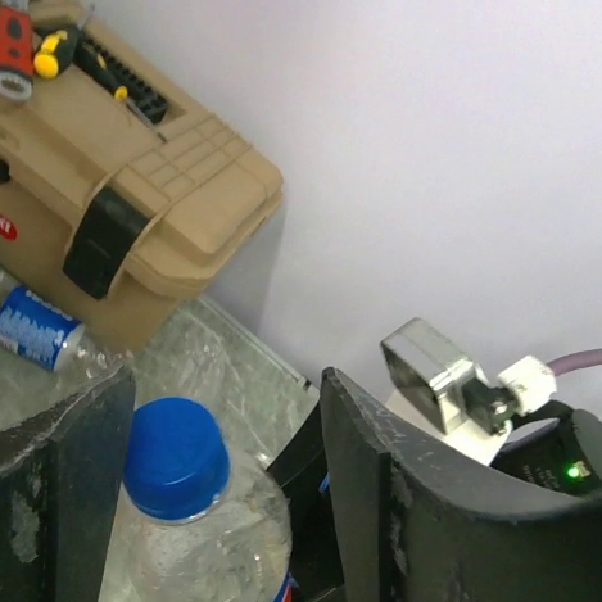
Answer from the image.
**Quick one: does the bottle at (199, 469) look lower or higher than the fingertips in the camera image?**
Lower

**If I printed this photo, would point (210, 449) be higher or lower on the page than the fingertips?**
Lower

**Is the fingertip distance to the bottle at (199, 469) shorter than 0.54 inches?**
No

